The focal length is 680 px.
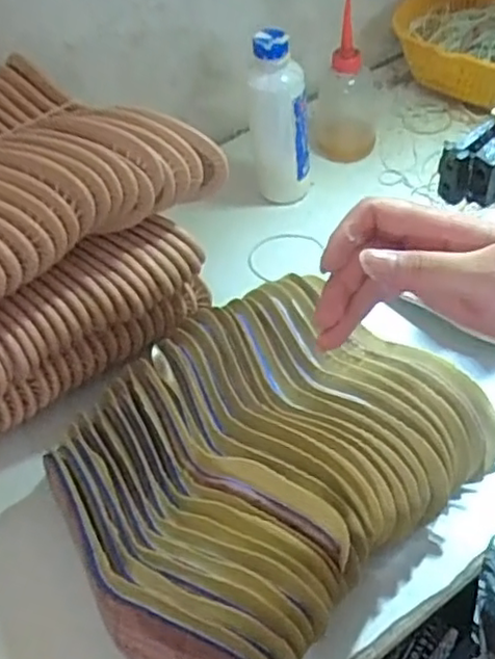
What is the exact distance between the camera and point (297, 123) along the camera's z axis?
641 mm

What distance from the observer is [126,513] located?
45.3 centimetres

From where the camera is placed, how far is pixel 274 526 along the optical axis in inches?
16.38

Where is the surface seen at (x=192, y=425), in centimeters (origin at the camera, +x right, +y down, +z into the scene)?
(-3.8, 6.8, 48.7)

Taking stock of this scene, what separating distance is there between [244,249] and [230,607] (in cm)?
38.4

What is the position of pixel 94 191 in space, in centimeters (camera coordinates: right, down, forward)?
(-10.2, -9.2, 46.3)

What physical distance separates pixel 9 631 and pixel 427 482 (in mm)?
305

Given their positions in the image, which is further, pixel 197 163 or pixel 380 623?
pixel 197 163

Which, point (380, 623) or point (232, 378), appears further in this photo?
point (232, 378)

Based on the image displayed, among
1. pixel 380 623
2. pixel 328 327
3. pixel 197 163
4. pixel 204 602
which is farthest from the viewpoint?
pixel 197 163

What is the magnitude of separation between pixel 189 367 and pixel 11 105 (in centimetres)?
25.2

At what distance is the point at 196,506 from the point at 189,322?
173 millimetres

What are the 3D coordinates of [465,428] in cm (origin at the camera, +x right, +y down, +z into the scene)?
(16.0, 7.3, 49.0)

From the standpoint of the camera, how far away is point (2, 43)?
586 millimetres

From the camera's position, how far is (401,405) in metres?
0.481

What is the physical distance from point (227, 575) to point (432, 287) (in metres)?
0.207

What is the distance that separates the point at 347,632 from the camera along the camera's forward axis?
1.526 feet

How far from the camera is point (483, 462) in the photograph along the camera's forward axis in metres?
0.505

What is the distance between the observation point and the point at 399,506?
46.1cm

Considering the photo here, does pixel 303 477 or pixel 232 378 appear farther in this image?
pixel 232 378

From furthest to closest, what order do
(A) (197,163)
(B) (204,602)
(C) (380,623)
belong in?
(A) (197,163)
(C) (380,623)
(B) (204,602)

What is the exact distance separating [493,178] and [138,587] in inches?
14.77

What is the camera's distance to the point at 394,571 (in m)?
0.482
